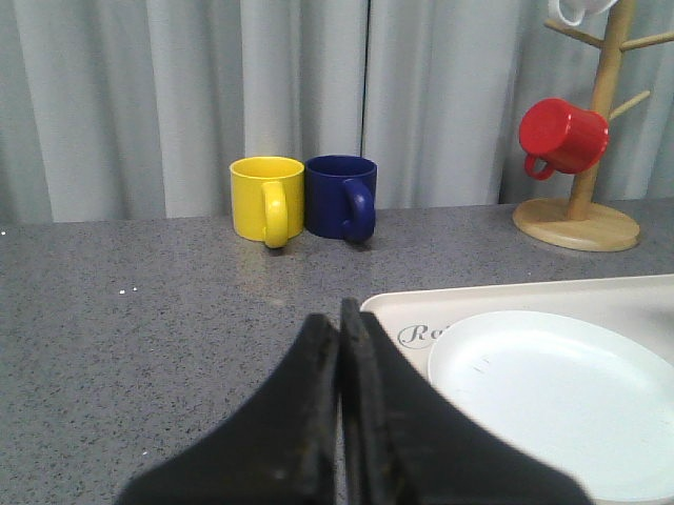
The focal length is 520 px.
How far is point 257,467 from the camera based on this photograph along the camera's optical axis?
0.061 metres

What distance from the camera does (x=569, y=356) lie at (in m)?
0.418

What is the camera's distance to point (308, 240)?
62.1 cm

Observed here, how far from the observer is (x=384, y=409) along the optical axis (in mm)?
76

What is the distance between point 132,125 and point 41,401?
15.71 inches

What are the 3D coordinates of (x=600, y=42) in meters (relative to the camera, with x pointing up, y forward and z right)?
(0.206, 0.574, 0.290)

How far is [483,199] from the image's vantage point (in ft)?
2.392

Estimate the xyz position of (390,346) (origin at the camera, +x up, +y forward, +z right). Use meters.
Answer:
(-0.023, 0.099, 0.010)

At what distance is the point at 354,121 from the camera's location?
25.71 inches

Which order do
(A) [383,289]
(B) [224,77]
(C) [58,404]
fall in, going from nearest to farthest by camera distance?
1. (C) [58,404]
2. (A) [383,289]
3. (B) [224,77]

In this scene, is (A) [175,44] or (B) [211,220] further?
(B) [211,220]

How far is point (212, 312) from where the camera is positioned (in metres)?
0.475

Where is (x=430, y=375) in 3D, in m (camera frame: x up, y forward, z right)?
(-0.106, 0.376, 0.067)

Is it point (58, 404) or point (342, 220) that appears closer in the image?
point (58, 404)

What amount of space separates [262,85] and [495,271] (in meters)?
0.352

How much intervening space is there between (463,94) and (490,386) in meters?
0.404

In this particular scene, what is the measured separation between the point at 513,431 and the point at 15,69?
25.57 inches

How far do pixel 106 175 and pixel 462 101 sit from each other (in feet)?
1.532

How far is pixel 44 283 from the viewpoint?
1.713 feet

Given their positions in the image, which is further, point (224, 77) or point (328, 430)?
point (224, 77)

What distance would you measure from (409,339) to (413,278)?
10.9 cm

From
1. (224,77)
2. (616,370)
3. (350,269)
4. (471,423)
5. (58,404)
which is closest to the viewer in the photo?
(471,423)

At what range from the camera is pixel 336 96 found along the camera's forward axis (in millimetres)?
637
